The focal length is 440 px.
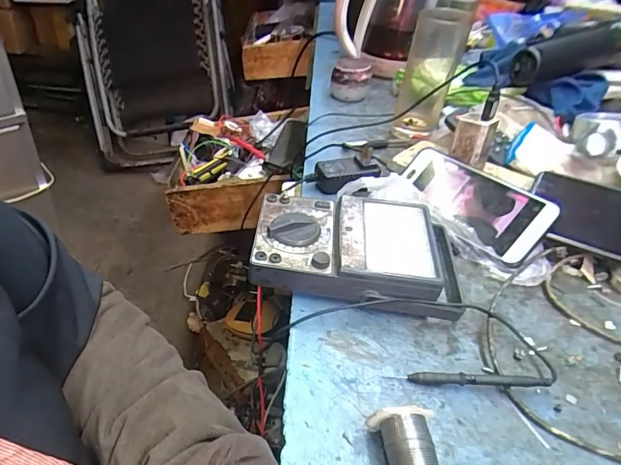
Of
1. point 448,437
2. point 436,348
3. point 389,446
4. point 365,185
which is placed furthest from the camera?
point 365,185

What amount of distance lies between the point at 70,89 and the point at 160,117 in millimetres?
738

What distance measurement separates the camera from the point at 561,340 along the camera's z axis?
408mm

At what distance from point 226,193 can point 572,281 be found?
522 millimetres

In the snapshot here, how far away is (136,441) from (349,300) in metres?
0.222

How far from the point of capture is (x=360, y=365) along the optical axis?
357mm

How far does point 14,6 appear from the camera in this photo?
205.8 cm

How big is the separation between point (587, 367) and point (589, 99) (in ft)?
1.459

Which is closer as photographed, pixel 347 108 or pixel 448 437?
pixel 448 437

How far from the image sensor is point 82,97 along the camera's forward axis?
2.499 m

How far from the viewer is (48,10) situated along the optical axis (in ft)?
6.745

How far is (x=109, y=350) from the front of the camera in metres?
0.277

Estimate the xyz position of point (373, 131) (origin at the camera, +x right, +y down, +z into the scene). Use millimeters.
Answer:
(85, -143, 689)

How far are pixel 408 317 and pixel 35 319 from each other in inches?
11.96

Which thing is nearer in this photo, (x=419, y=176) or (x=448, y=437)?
(x=448, y=437)

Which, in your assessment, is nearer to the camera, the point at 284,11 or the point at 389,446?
the point at 389,446

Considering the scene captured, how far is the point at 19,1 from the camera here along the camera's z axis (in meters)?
2.018

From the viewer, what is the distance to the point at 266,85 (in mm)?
2110

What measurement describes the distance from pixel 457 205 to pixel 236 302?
0.983 metres

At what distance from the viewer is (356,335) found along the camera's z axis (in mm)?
382

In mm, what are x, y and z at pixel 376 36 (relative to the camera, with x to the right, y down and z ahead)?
(107, -340, 854)

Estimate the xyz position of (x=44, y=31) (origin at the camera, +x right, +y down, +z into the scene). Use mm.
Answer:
(-1365, -1020, 2178)

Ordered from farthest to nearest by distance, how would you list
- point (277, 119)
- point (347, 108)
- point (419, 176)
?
point (277, 119)
point (347, 108)
point (419, 176)
